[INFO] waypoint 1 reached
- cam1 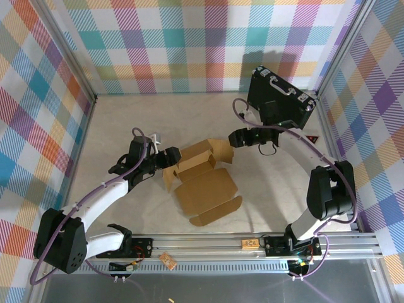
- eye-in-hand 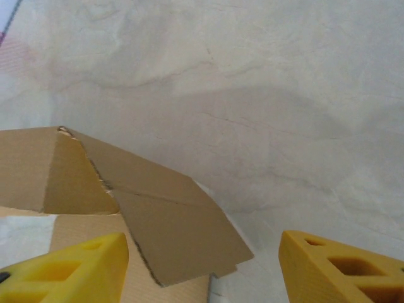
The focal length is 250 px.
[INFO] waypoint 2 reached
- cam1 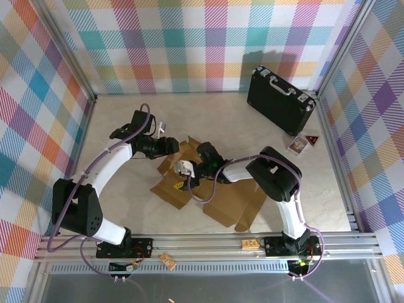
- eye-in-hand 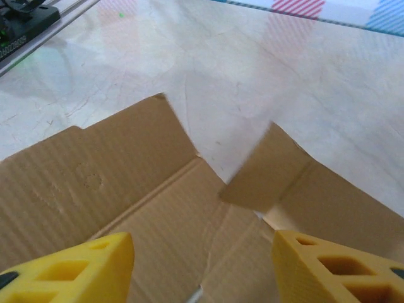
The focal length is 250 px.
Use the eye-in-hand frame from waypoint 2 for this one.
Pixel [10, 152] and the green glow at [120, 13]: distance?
25.1 cm
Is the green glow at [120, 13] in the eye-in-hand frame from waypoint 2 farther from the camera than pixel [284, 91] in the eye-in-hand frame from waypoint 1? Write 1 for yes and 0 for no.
1
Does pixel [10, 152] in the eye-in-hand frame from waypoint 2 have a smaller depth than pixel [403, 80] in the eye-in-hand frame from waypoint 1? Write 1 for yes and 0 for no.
1
